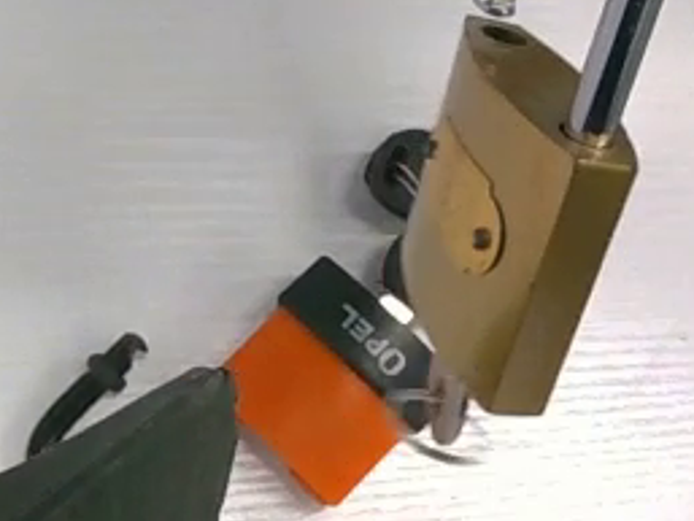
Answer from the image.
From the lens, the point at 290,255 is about 272 millimeters away.
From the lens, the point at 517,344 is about 134 millimeters away.
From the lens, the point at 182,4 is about 285 millimeters away.
